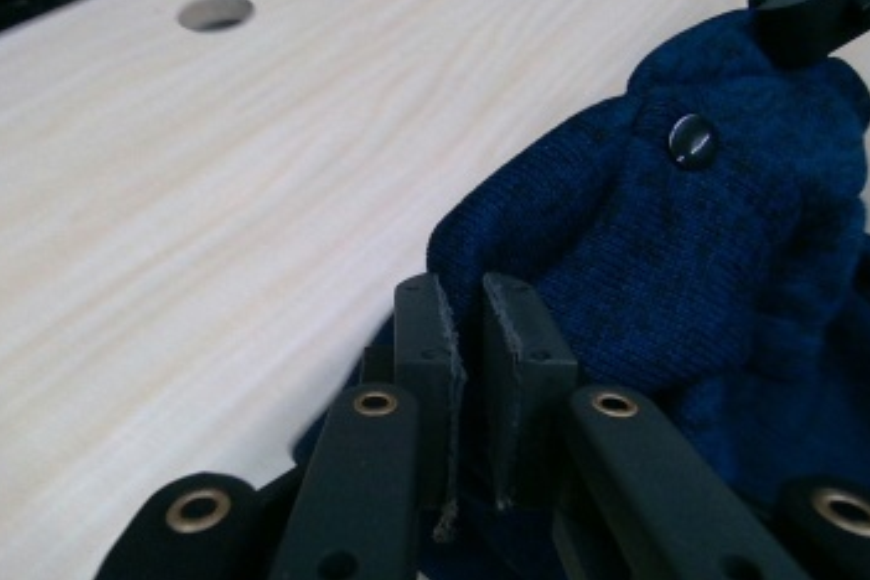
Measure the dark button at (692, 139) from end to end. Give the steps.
Real size ≈ 1.1 cm
Edges: (692, 115), (692, 167)
Apparent size = 167 - 115 = 52 px
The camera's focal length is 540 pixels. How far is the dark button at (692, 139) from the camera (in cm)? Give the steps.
Distance from the camera = focal length × real size / apparent size = 540 × 1.1 / 52 = 11.4 cm
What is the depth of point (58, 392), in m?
0.20
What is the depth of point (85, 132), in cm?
28.3
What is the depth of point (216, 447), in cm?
18.5
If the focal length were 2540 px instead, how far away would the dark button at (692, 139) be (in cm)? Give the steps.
Distance from the camera = focal length × real size / apparent size = 2540 × 1.1 / 52 = 53.7 cm
